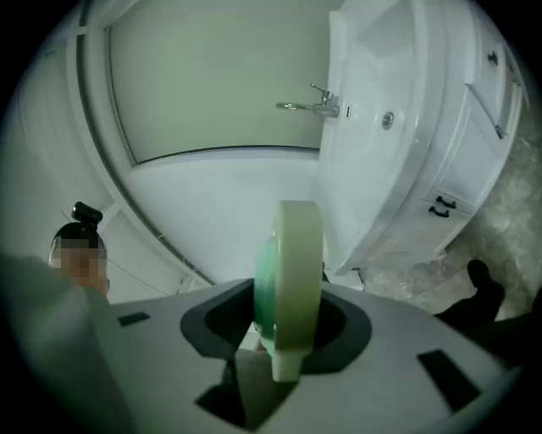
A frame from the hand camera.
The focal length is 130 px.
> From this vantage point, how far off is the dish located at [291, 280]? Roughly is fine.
3in
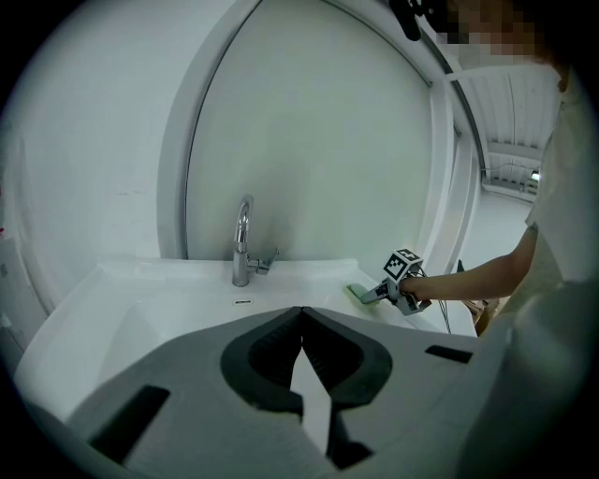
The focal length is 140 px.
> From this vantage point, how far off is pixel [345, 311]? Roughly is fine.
15in
